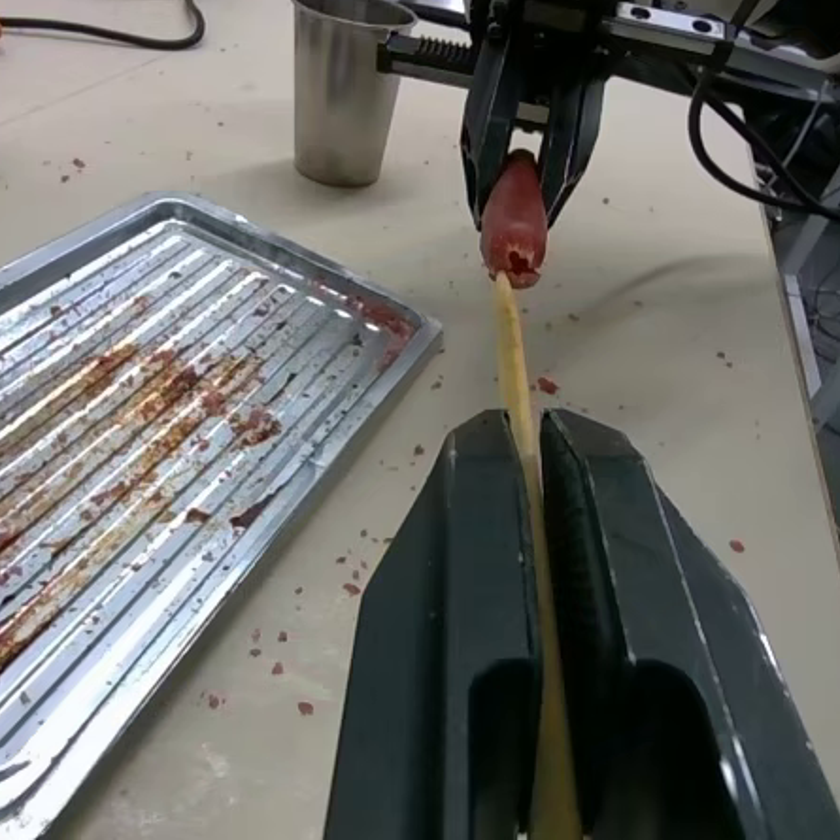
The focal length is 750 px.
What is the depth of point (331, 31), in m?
0.341
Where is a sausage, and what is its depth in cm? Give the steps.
Position in the image: (512, 225)
Edge pixels: (482, 218), (546, 218)
Apparent size = 546 - 482 = 64 px
Real size ≈ 1.6 cm
Depth = focal length * real size / apparent size = 750 * 1.6 / 64 = 18.8 cm
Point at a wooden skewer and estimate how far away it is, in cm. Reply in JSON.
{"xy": [516, 378], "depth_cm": 12.9}
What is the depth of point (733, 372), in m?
0.316
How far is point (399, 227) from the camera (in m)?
0.366
